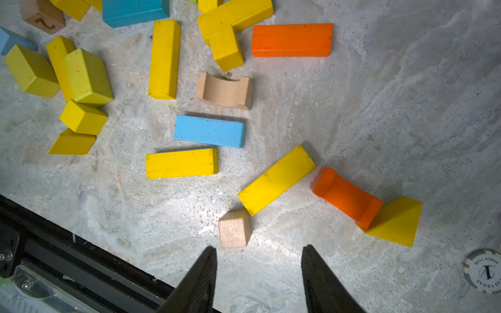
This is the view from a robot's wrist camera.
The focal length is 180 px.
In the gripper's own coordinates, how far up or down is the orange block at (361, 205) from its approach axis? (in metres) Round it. Down: 0.03 m
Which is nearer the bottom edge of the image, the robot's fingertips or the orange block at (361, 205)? The robot's fingertips
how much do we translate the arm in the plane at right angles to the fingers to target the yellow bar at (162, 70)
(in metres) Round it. Left: 0.12 m / up: 0.08 m
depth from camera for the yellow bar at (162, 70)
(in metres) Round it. 0.22 m
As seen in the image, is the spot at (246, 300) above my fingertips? No
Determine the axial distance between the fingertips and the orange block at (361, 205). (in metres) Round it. 0.08 m
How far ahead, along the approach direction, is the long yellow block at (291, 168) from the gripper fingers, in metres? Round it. 0.11 m
